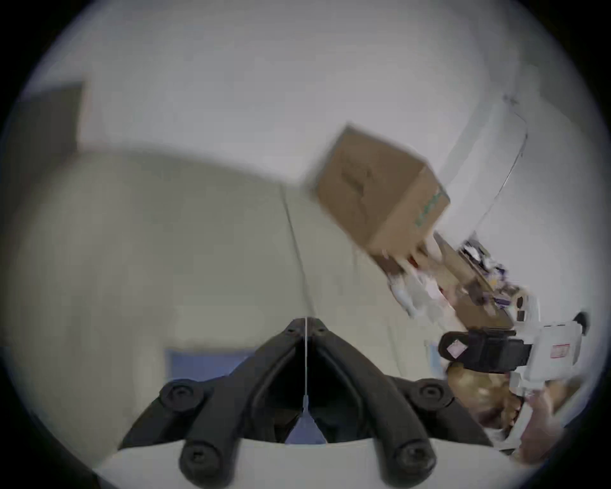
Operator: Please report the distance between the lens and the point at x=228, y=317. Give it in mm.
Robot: Roughly 335 mm.
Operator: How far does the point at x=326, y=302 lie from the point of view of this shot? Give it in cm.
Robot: Roughly 50.6 cm.
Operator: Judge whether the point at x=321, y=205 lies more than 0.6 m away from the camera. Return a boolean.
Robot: True
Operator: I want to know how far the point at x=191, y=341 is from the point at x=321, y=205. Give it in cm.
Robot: Roughly 107.2 cm.
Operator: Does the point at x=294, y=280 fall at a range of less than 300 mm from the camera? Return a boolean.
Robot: False
